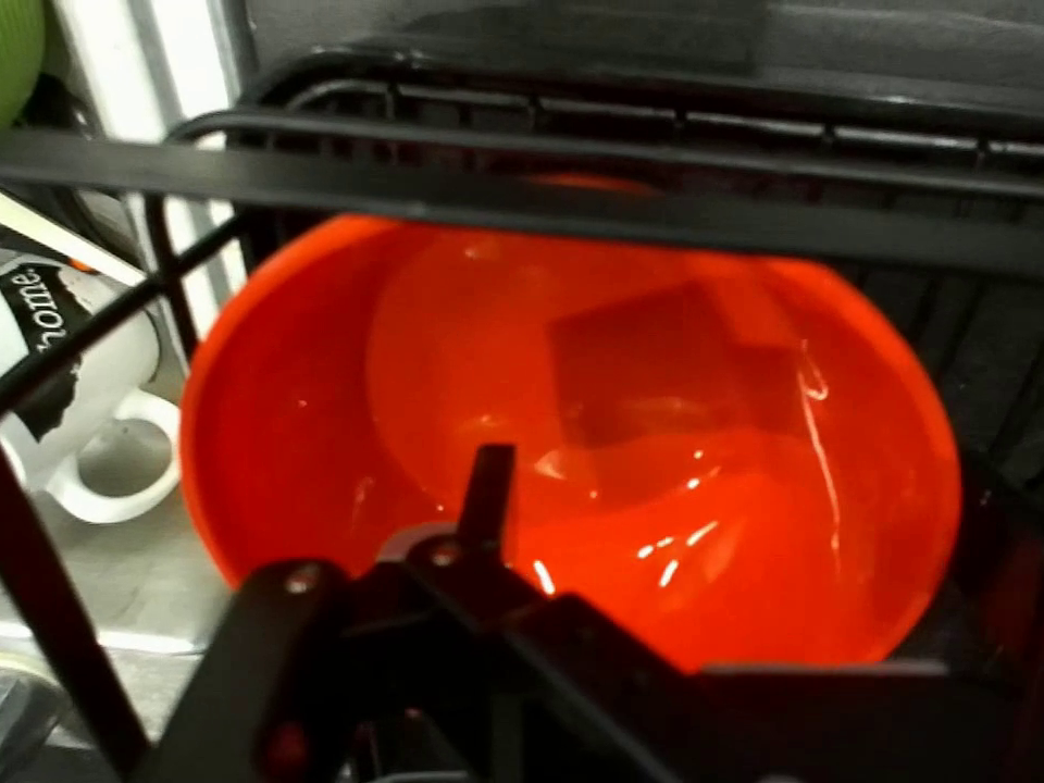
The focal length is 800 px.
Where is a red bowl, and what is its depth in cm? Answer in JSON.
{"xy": [579, 424], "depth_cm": 19.1}
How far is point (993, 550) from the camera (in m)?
0.14
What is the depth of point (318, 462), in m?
0.17
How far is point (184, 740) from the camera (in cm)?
8.0
